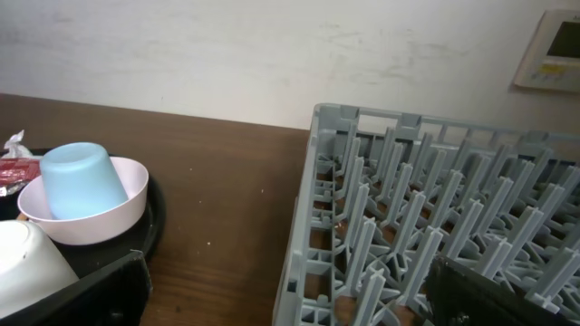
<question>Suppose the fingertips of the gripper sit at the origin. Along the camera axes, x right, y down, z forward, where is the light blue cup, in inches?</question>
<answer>(-7.7, -0.4, 7.4)</answer>
